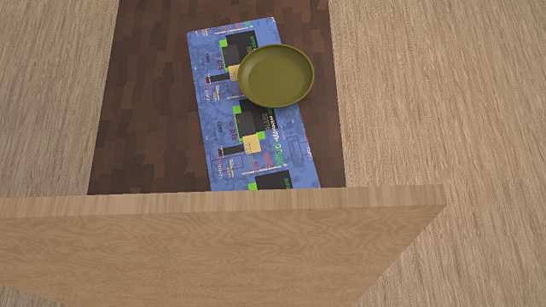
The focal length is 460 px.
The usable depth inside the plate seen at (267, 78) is 2 cm.
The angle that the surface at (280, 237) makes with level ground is 90 degrees.
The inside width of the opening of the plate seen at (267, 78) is 18 cm.
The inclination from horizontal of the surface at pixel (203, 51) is 0 degrees.
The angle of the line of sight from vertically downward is 26 degrees.
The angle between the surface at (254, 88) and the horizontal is 2 degrees.
